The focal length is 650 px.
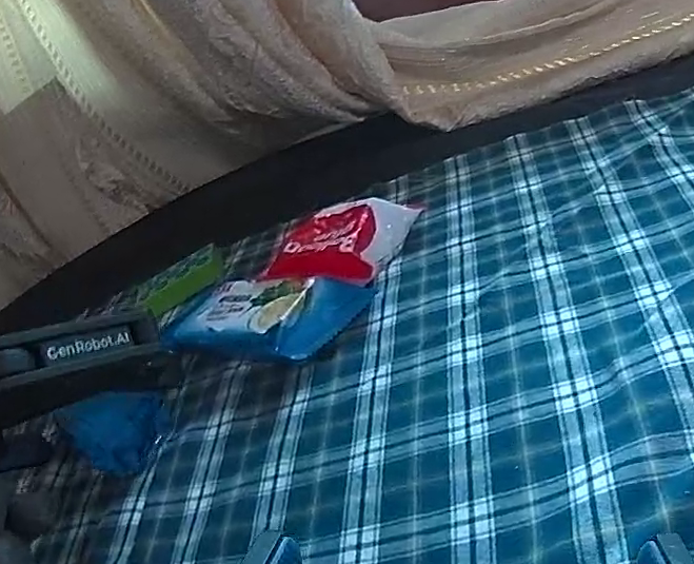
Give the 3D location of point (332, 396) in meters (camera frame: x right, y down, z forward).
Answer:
(-0.006, 0.046, 0.263)

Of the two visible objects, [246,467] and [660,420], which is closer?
[660,420]

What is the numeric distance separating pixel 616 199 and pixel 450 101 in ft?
0.540

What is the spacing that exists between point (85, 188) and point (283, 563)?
0.514m

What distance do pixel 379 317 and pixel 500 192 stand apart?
0.101 m

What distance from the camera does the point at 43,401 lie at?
21.3cm

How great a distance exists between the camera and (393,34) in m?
0.409

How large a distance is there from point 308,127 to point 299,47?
10.3 cm

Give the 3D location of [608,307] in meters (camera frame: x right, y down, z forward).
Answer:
(0.098, 0.008, 0.231)

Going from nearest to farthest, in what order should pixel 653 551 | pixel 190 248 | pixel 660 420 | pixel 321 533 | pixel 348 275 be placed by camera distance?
pixel 653 551, pixel 660 420, pixel 321 533, pixel 348 275, pixel 190 248

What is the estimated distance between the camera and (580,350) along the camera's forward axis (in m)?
0.220

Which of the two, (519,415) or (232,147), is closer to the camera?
(519,415)

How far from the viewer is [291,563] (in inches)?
4.33

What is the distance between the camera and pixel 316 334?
0.936 ft

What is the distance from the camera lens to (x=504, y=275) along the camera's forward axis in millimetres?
274

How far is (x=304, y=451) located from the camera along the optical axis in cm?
24.4

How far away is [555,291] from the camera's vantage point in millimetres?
251

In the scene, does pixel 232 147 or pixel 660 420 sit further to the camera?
pixel 232 147

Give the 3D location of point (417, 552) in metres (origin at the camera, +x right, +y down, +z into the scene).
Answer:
(0.020, 0.081, 0.184)

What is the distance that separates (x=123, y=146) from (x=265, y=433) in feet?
1.037

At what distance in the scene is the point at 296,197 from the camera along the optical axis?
0.449 m

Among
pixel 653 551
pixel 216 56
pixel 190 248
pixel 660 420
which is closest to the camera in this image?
pixel 653 551

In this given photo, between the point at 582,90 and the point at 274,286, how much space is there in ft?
0.806
